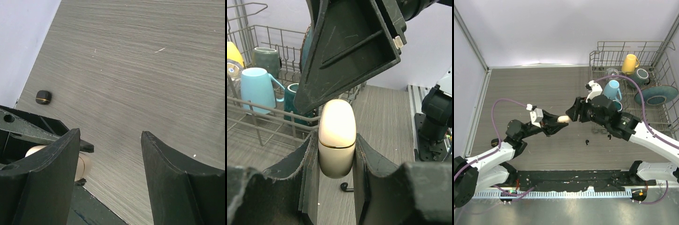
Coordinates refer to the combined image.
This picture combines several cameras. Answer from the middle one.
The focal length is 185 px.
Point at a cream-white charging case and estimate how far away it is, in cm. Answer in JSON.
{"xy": [337, 133], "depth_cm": 10.1}
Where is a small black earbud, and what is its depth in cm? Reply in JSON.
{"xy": [345, 188], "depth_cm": 36.7}
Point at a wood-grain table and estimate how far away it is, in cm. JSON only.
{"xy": [387, 121], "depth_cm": 55.9}
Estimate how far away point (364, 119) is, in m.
0.561
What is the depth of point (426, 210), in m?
0.029
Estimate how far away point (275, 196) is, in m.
0.048
